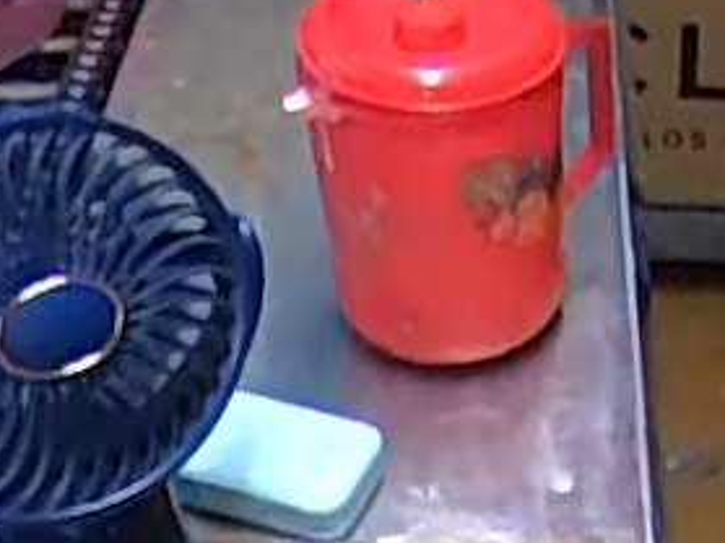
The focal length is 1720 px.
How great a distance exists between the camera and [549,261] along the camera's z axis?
0.750 metres

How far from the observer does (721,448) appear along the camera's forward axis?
5.376 feet

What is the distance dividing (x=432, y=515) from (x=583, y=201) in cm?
19.9

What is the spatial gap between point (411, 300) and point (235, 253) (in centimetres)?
15.5

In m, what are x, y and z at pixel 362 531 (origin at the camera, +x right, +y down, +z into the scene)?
(0.000, 0.104, 0.691)

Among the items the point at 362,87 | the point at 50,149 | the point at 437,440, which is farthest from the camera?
the point at 437,440

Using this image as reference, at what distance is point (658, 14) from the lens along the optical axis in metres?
1.629

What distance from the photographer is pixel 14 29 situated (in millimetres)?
1106

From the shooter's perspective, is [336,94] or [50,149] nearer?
[50,149]

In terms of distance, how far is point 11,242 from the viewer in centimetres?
54.6

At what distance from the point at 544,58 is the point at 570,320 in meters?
0.163

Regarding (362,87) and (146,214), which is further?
(362,87)

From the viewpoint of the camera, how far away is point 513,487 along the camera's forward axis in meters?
0.713

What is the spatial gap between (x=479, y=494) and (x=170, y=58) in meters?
0.400

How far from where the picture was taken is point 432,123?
2.215 feet

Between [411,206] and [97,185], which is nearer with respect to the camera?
[97,185]

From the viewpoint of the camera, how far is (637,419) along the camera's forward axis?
0.722m

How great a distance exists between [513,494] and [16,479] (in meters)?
0.225

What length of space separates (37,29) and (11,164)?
58.6 centimetres

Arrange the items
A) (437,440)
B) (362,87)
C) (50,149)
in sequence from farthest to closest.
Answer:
(437,440), (362,87), (50,149)

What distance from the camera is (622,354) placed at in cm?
74.8

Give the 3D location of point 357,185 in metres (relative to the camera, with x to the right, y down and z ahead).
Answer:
(-0.002, -0.035, 0.701)

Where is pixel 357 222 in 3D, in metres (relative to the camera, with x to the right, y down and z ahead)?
(-0.002, -0.020, 0.712)
